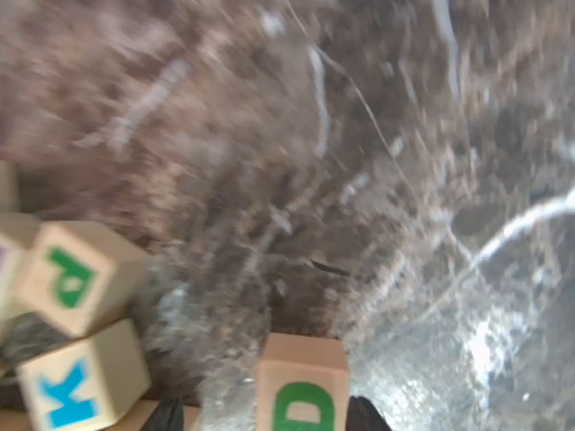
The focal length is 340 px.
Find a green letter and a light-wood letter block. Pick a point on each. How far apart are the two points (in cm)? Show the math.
Green letter: at (299, 391), depth ≈ 11.3 cm
Light-wood letter block: at (82, 384), depth ≈ 12.2 cm
Gap across the image ≈ 7.7 cm
Depth gap = 12.2 - 11.3 = 0.9 cm
Straight-line distance = sqrt(gap across the image^2 + depth gap^2) = sqrt(7.7^2 + 0.9^2) = 7.8 cm
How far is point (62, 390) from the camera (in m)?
0.123
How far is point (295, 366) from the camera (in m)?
0.114
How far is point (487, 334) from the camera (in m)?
0.132
